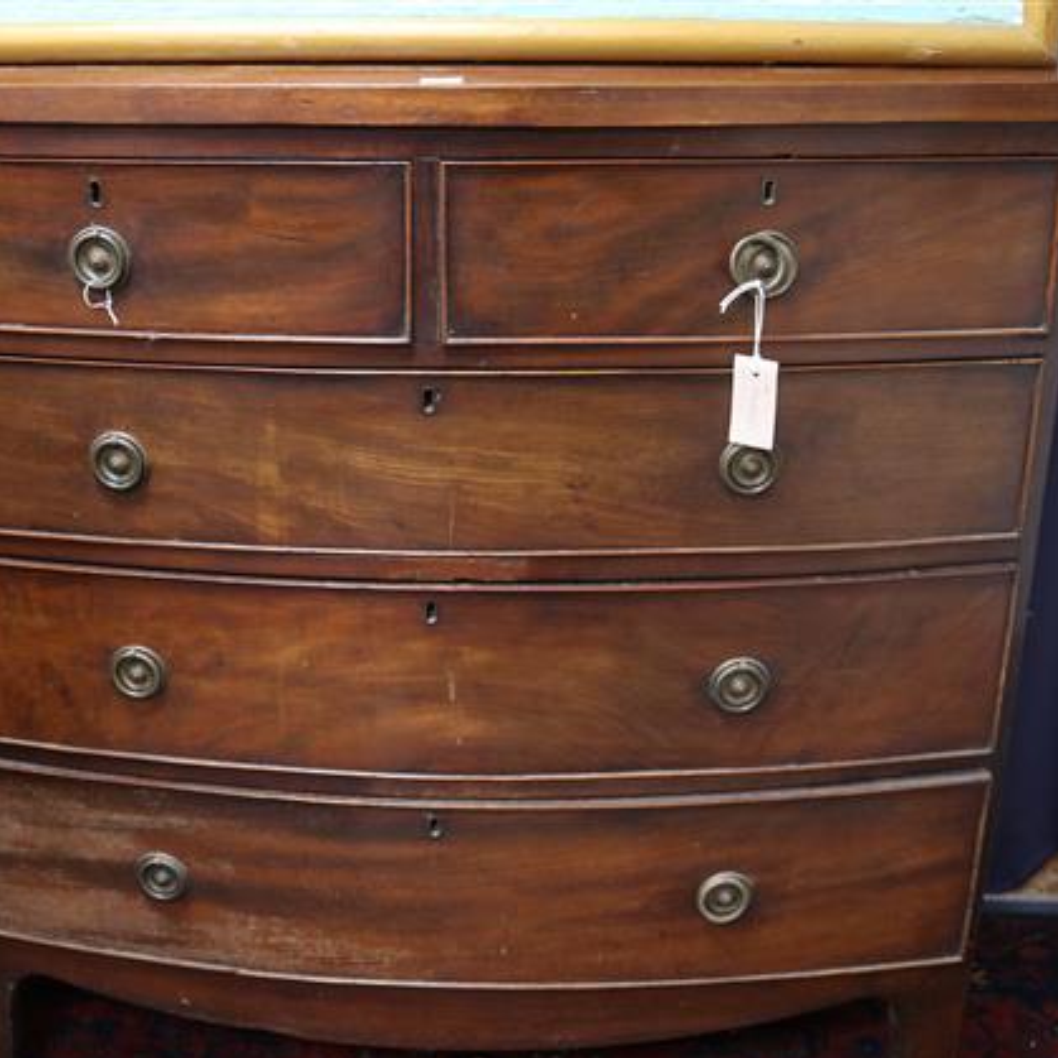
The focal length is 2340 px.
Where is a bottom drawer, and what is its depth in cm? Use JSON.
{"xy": [465, 882], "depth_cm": 204.8}
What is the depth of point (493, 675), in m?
1.961
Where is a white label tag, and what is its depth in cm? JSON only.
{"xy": [753, 402], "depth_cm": 184.5}
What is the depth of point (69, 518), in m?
1.943
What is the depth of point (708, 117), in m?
1.769
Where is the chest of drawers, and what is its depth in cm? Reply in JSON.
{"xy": [455, 523], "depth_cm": 190.0}
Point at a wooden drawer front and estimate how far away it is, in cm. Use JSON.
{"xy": [443, 455], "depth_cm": 187.4}
